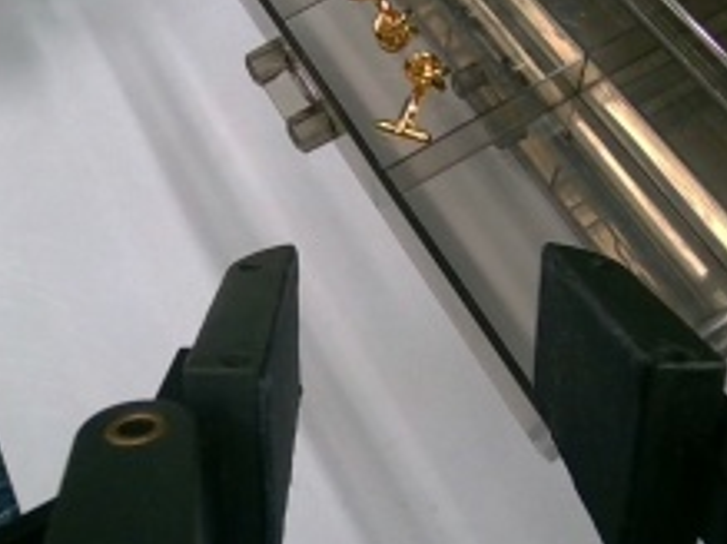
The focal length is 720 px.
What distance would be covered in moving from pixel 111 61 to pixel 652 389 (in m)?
0.290

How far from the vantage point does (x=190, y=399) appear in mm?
72

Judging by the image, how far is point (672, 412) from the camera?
0.072 meters

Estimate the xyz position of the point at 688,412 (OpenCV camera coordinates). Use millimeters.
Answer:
(32, 14, 72)

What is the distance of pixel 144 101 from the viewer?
0.297 metres

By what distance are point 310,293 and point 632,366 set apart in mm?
196

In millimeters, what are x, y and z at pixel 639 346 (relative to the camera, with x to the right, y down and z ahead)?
(28, 8, 73)

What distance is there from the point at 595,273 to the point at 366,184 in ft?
0.345

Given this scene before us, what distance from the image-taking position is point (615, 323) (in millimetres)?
79

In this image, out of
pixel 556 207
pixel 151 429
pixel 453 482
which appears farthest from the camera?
pixel 556 207

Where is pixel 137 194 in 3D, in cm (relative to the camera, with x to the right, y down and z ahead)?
(-8.8, -3.1, 28.2)

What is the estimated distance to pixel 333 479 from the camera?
0.787 feet

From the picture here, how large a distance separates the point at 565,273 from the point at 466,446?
16.0 centimetres

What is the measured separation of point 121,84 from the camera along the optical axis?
30.1 cm

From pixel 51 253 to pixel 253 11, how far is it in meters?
0.133

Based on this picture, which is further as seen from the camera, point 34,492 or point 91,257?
point 91,257

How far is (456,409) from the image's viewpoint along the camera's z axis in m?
0.246

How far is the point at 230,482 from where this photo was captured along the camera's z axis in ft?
0.243

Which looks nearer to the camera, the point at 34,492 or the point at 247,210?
the point at 34,492

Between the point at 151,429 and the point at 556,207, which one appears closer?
the point at 151,429

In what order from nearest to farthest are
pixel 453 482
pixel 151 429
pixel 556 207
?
1. pixel 151 429
2. pixel 453 482
3. pixel 556 207

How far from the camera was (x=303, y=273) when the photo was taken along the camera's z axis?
0.266m

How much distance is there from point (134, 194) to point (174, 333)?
61 mm
